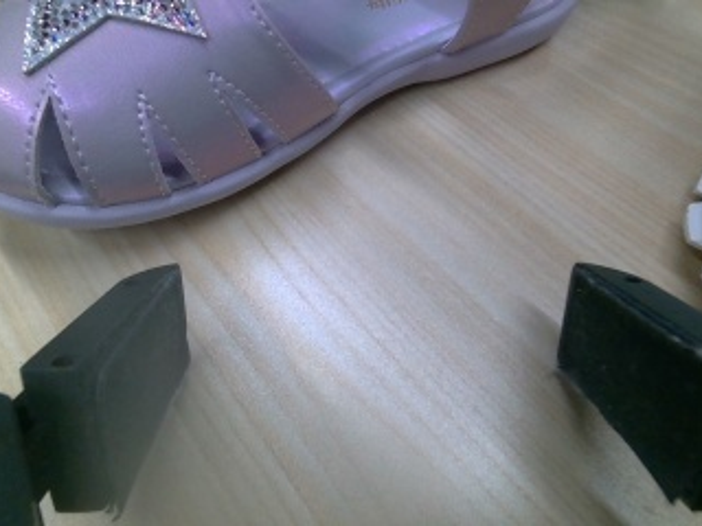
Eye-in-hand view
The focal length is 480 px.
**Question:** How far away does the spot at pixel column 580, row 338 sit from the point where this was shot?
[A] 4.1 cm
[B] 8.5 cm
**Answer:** [B]

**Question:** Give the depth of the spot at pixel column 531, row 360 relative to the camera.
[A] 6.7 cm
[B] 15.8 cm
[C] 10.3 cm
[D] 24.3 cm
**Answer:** [C]

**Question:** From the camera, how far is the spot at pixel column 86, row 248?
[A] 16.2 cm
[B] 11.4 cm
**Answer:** [B]

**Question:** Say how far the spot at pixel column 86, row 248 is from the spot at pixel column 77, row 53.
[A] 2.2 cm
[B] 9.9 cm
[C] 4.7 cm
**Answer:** [C]

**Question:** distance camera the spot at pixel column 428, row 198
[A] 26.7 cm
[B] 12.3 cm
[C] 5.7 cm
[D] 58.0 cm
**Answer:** [B]

